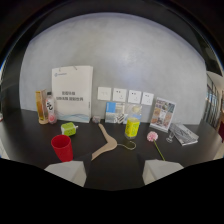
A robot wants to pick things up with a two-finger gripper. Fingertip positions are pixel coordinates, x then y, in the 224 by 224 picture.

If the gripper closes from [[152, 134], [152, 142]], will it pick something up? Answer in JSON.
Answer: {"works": true}

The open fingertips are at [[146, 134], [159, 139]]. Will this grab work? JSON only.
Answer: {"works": true}

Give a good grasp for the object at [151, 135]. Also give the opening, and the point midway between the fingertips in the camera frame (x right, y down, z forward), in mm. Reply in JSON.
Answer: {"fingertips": [[147, 134], [158, 143]], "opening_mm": 90, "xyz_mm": [222, 146, 428]}

